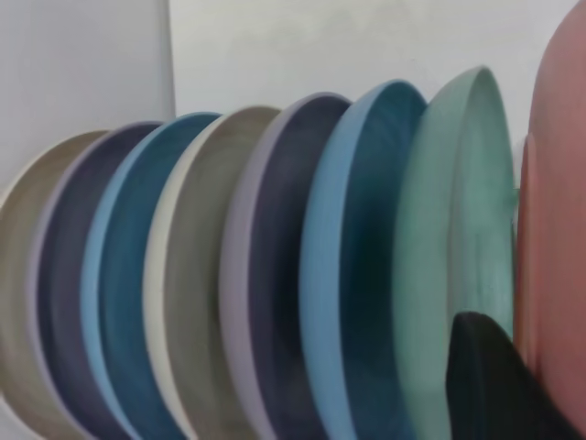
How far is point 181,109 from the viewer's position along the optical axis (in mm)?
467

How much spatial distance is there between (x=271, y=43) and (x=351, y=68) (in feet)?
0.225

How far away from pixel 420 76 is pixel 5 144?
0.954 feet

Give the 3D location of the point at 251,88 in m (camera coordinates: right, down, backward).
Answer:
(-0.037, -0.108, -0.438)

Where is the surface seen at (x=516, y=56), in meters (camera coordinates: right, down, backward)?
(0.138, -0.108, -0.359)

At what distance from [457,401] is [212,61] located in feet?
1.273

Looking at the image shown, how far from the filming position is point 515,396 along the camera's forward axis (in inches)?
3.66

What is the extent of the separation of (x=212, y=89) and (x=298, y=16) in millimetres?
90

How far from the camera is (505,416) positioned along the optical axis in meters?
0.088

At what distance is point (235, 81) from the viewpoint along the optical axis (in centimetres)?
44.3

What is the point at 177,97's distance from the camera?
46.9 centimetres

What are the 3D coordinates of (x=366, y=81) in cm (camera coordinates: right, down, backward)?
(4.8, -10.4, -40.1)

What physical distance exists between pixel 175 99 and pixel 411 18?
0.202 meters

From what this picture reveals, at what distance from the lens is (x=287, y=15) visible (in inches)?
16.61

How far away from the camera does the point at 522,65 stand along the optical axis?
359 millimetres

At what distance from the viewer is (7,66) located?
0.400 m

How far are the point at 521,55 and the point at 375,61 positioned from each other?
0.095m

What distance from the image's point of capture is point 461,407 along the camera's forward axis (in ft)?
0.369
